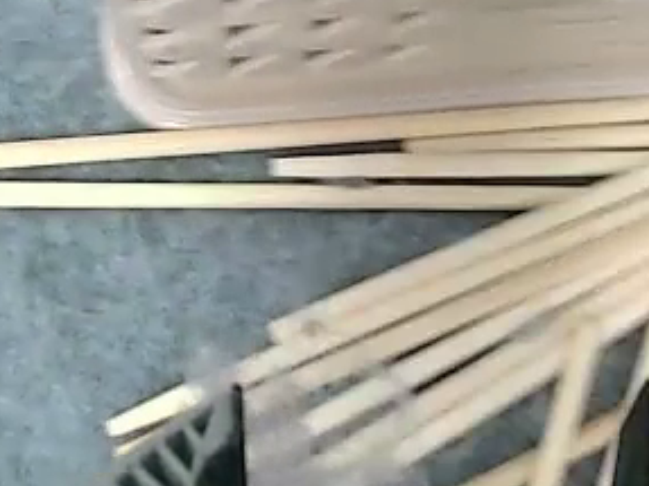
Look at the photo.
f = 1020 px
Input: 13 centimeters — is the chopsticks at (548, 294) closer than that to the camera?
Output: no
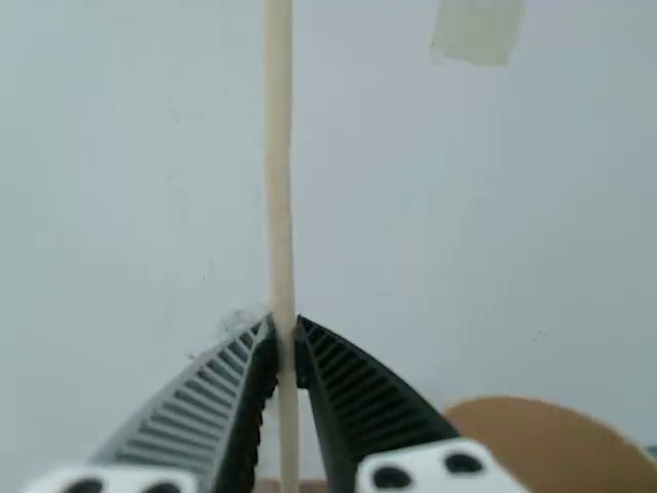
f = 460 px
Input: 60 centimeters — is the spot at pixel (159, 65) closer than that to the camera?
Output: yes
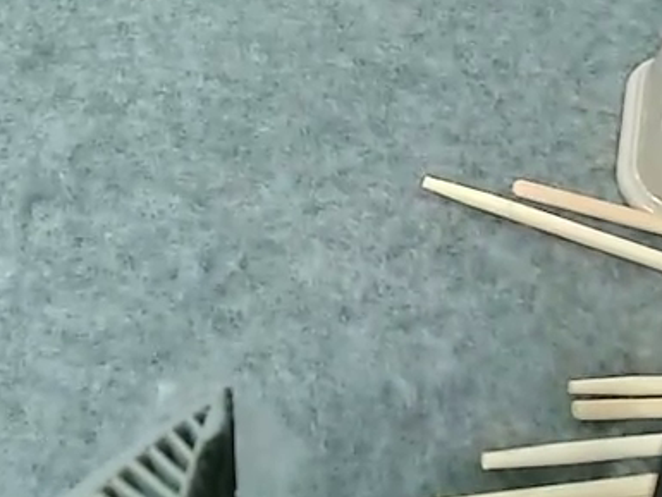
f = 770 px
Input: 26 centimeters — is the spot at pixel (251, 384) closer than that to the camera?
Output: yes
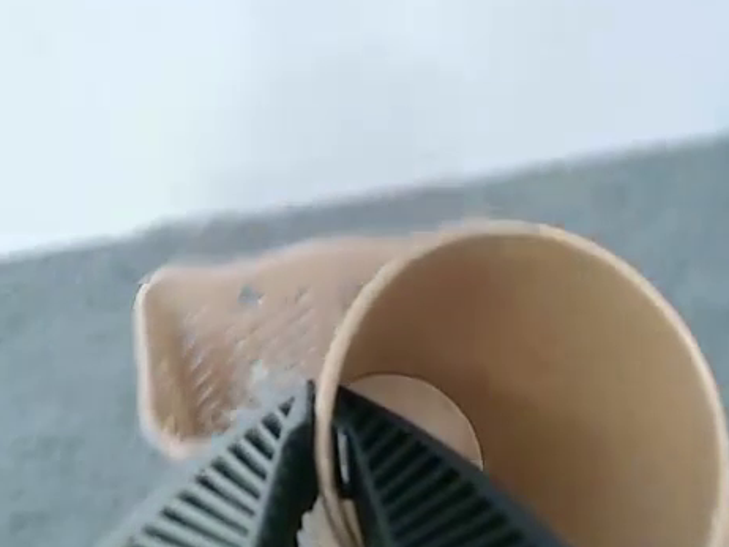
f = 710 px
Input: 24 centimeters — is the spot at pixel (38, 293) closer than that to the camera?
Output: no
